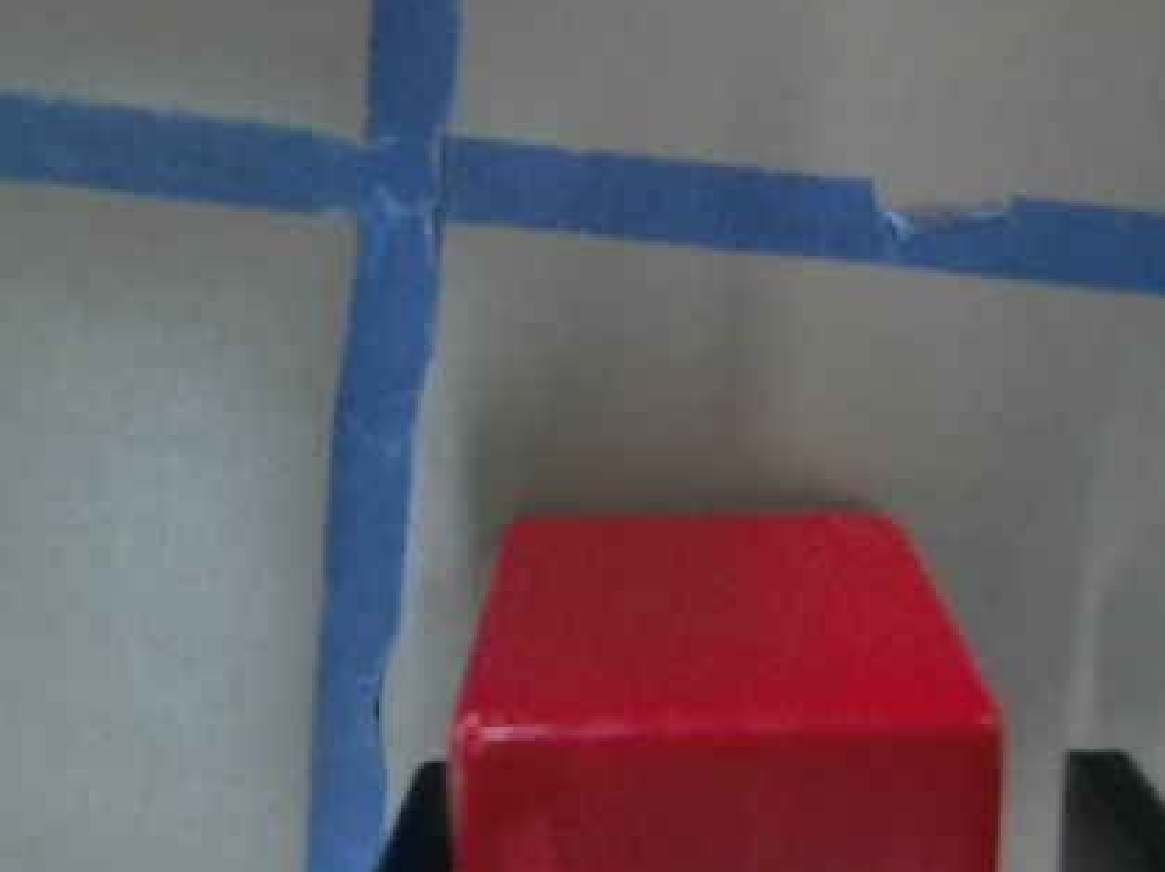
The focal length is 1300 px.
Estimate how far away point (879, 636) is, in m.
0.13
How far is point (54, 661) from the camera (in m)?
0.16
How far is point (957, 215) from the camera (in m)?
0.15
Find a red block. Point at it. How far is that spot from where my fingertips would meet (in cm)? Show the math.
Where the fingertips would meet: pixel (769, 812), depth ≈ 16.0 cm
Red block: pixel (728, 748), depth ≈ 11.2 cm
Forward = object depth - fingertip depth = 11.2 - 16.0 = -4.8 cm
Right of the fingertips ≈ -0.7 cm
Down from the fingertips ≈ -2.3 cm
Total distance = √(forward² + right² + down²) = √((-4.8)² + (-0.7)² + (-2.3)²) = 5.4 cm
